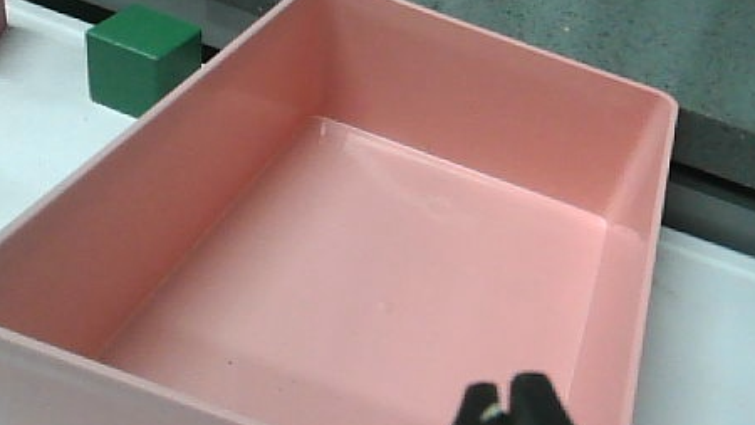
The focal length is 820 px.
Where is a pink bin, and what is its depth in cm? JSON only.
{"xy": [393, 205], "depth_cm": 51.6}
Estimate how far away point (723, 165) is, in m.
0.538
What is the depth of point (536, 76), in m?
0.516
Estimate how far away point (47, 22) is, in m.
0.577
